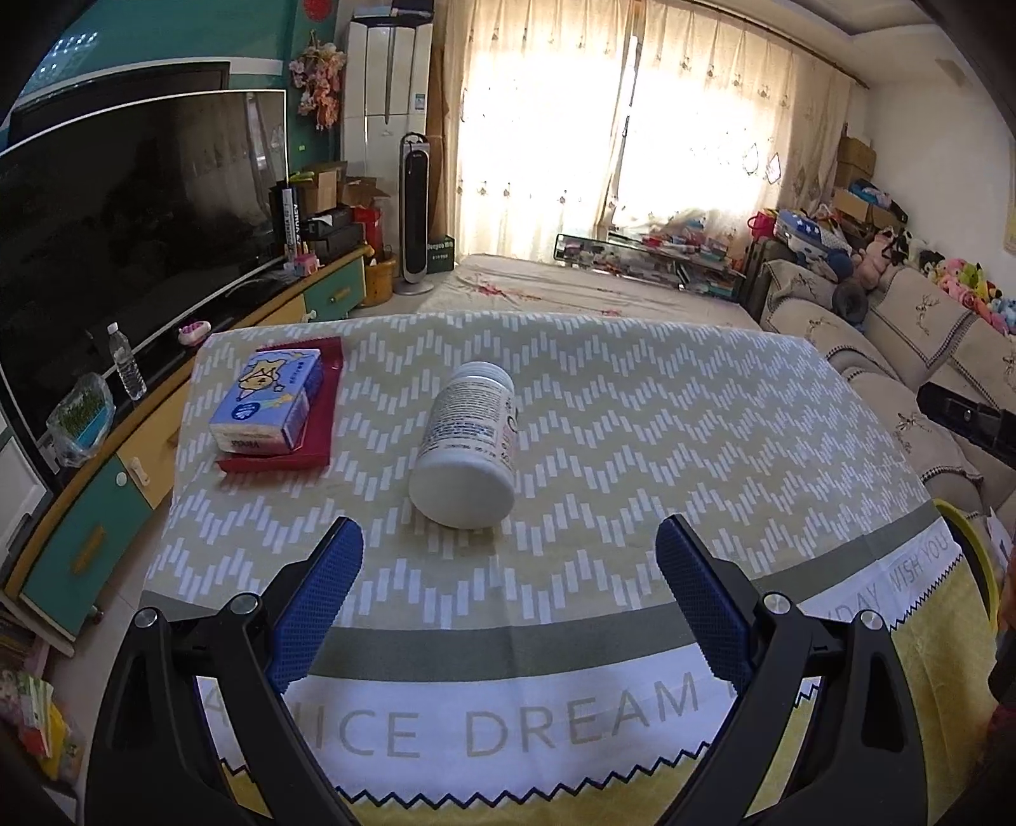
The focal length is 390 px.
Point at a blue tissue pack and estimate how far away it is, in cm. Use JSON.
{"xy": [267, 401], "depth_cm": 19.2}
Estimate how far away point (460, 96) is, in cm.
193.4
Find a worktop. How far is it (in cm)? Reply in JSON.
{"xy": [635, 413], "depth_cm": 25.9}
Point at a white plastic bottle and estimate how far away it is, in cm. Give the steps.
Location: (464, 445)
Endpoints: (421, 444), (514, 446)
Size in pixels = sqrt((514 - 421)**2 + (446 - 444)**2) = 93 px
Real size ~ 4.1 cm
Distance from the camera = focal length * real size / size in pixels = 390 * 4.1 / 93 = 17.2 cm
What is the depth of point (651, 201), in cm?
220.9
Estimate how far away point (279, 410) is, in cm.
18.9
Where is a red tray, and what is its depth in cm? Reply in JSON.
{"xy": [324, 413], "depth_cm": 22.5}
